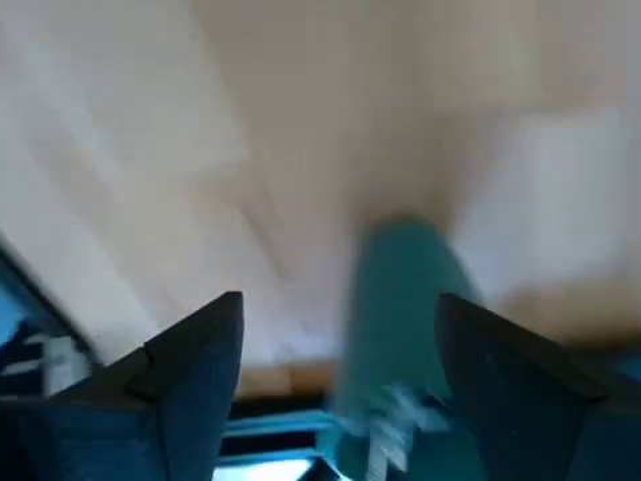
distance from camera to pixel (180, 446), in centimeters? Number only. 6.6
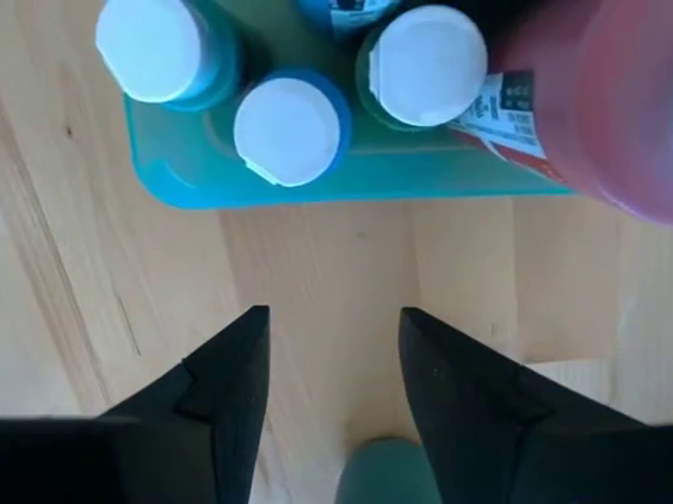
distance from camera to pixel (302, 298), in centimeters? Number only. 24.0
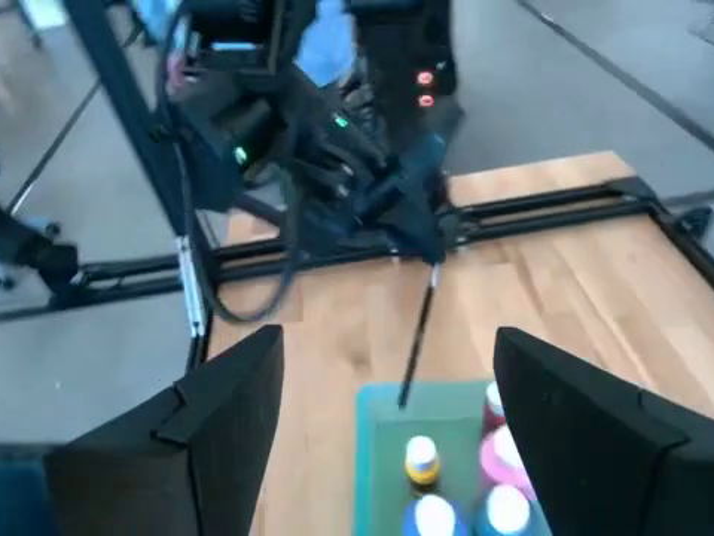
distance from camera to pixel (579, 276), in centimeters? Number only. 71.3
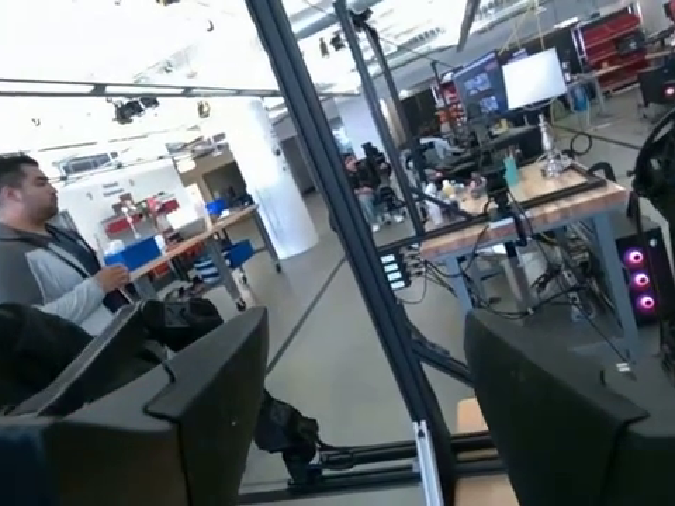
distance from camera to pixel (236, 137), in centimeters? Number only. 556.0
